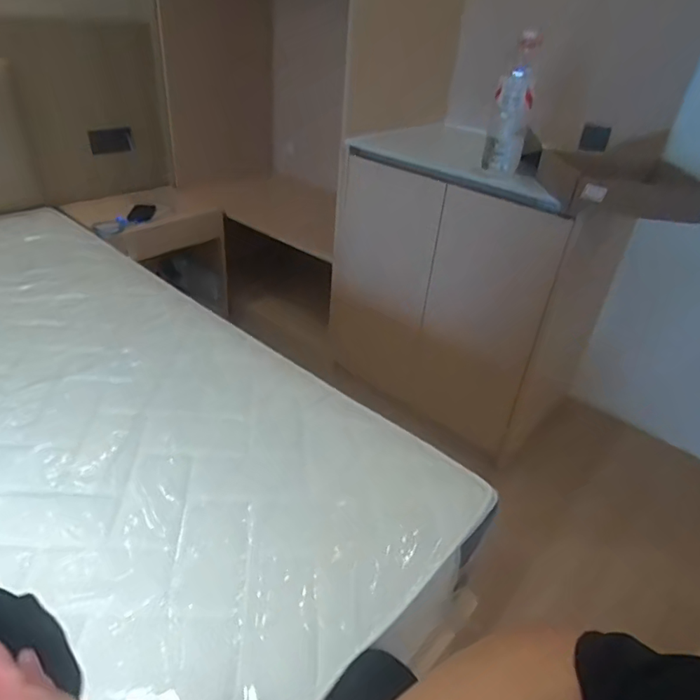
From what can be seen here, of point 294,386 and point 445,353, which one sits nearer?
point 294,386

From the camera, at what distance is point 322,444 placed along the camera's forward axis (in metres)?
1.012

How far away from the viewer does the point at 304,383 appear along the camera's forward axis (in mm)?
1153

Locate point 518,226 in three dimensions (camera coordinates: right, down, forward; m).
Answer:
(0.417, -0.304, 1.270)

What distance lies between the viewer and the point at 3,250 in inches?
63.23

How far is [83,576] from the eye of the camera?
756 mm

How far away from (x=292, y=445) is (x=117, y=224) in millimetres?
1161

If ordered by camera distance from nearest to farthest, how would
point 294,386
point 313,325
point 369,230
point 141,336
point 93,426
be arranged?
point 93,426 → point 294,386 → point 141,336 → point 369,230 → point 313,325

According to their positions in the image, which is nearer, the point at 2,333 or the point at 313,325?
the point at 2,333

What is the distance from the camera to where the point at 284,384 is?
1143 millimetres

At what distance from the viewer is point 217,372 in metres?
1.170

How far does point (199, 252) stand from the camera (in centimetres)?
210.1

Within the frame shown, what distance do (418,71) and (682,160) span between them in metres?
1.063

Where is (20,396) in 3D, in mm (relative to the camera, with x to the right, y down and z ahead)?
(-673, 95, 1051)

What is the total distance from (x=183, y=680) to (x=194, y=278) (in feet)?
5.627

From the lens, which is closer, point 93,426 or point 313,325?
point 93,426

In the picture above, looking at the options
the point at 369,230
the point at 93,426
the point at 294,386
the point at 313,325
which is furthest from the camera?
the point at 313,325

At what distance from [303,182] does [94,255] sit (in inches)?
39.66

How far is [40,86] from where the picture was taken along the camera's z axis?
5.357 ft

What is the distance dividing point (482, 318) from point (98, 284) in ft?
3.551

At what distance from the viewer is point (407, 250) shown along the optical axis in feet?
5.118

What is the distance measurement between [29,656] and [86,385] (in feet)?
3.048

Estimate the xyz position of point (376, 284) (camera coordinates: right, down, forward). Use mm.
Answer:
(87, -218, 1706)
